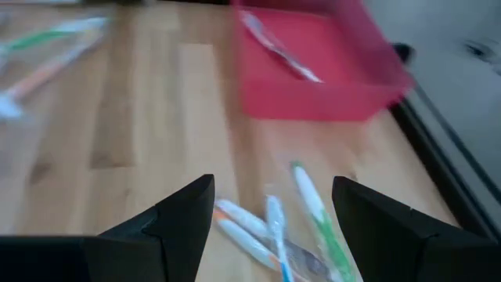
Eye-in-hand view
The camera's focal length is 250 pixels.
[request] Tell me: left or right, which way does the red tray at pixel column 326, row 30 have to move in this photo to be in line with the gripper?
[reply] left
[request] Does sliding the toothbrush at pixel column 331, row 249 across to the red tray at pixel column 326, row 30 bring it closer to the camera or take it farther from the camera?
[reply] farther
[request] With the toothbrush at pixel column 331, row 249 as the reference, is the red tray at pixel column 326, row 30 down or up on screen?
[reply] up
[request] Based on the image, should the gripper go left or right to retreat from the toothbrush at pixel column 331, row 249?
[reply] left
